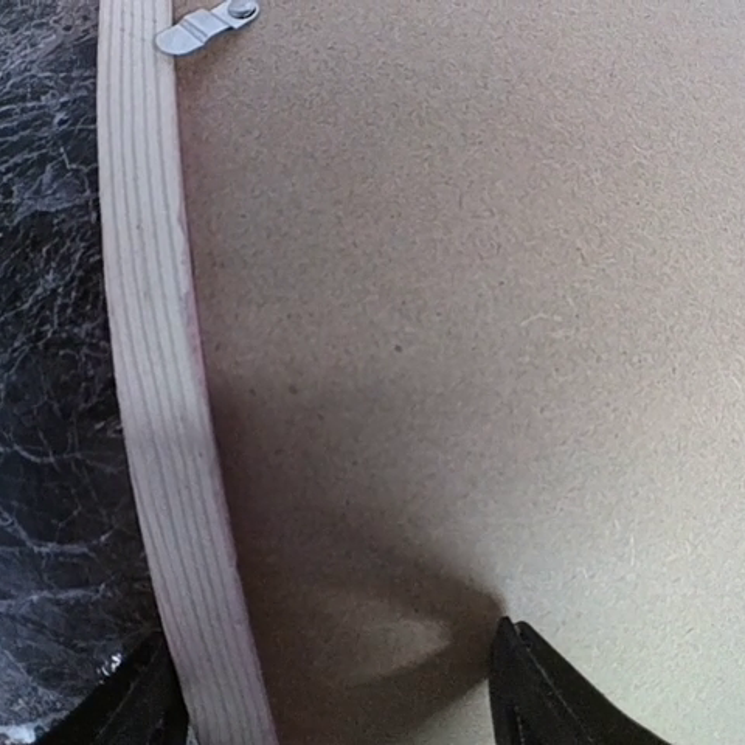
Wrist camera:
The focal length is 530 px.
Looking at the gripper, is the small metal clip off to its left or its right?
Left

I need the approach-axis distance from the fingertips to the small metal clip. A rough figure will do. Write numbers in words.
Five centimetres

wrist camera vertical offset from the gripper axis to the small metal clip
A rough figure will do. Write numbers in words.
Eleven centimetres up

